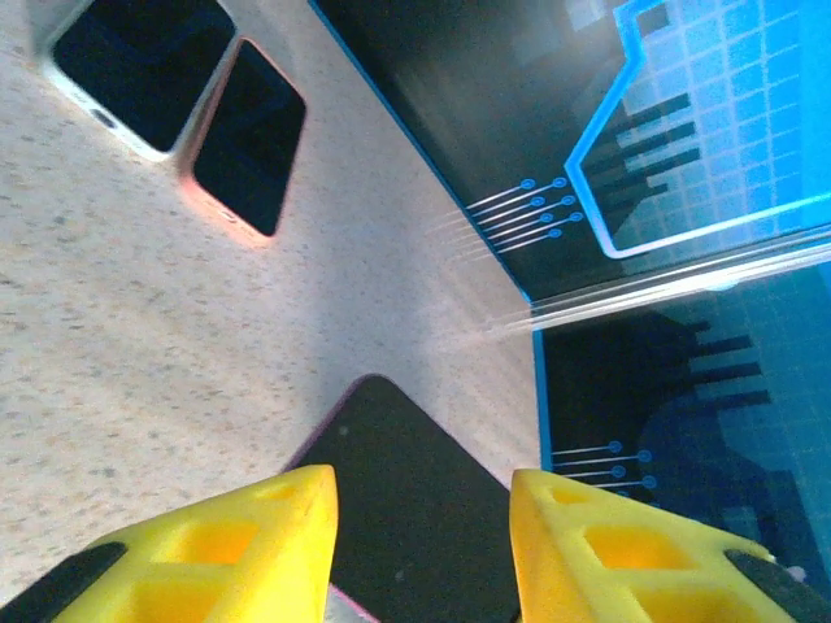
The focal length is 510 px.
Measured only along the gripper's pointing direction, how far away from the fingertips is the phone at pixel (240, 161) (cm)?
27.1
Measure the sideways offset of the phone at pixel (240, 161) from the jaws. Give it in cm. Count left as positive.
12.2
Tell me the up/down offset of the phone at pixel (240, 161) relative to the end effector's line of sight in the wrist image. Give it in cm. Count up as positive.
1.0
